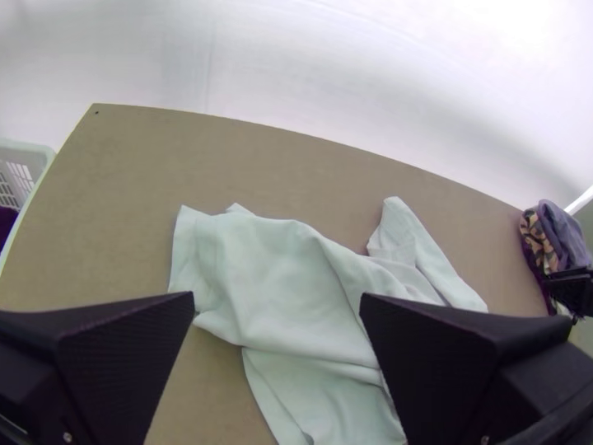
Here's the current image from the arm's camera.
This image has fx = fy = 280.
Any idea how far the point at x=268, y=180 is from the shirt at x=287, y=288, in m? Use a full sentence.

Taking depth into account, the point at x=268, y=180 and the shirt at x=287, y=288 are 0.165m apart.

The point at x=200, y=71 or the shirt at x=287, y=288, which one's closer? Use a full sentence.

In this photo, of the shirt at x=287, y=288 and the point at x=200, y=71, the one closer to the camera is the shirt at x=287, y=288.

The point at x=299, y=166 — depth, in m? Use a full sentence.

The estimated depth of the point at x=299, y=166 from the camera is 0.413m.

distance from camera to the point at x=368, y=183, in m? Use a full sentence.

Relative to the camera, the point at x=368, y=183 sits at a depth of 0.438m.

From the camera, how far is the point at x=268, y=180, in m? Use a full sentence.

Looking through the camera, the point at x=268, y=180 is about 0.382m away.

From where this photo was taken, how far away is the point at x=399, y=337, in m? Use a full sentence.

The camera sees the point at x=399, y=337 at a depth of 0.079m.

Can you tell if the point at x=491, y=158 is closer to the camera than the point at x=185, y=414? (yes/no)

No.

